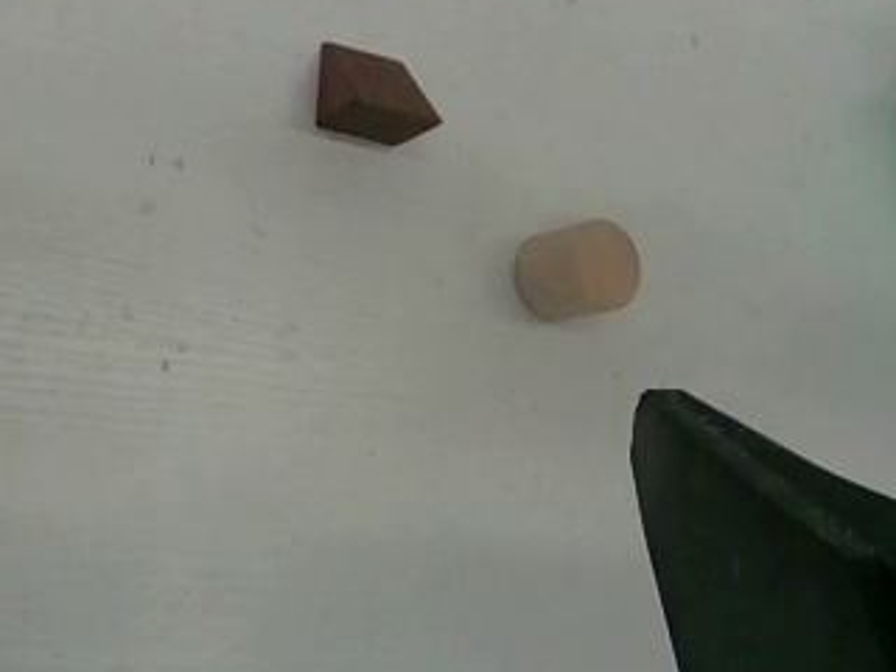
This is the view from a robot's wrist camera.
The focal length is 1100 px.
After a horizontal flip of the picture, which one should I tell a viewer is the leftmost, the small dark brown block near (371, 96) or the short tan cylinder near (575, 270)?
the short tan cylinder
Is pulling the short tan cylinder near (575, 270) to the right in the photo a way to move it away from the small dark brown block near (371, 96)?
yes
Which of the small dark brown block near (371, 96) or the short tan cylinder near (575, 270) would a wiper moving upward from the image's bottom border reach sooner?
the short tan cylinder
